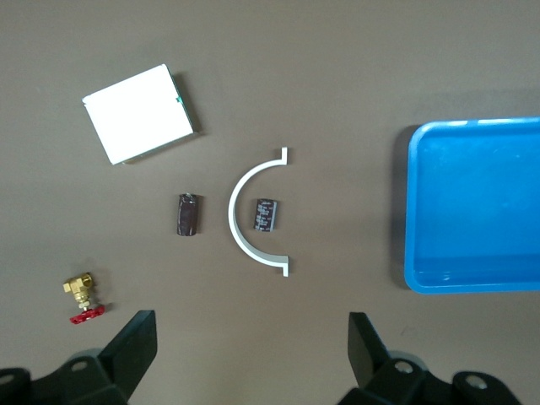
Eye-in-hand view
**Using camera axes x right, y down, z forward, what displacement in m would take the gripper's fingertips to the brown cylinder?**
[-0.120, -0.048, 0.333]

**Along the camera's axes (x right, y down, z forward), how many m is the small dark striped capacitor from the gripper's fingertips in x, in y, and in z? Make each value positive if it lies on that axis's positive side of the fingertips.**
[-0.001, -0.048, 0.328]

